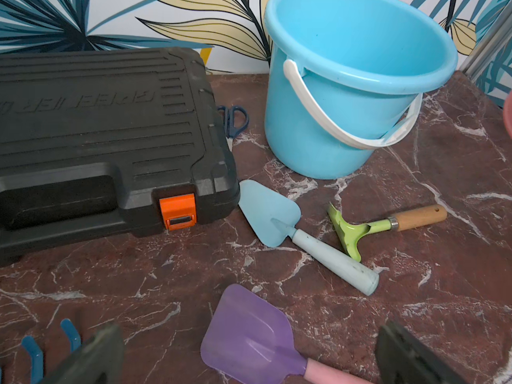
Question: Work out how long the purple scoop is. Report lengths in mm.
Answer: 100 mm

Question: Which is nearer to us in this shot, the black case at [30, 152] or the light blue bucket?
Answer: The black case

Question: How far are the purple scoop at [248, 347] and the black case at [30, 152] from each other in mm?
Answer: 292 mm

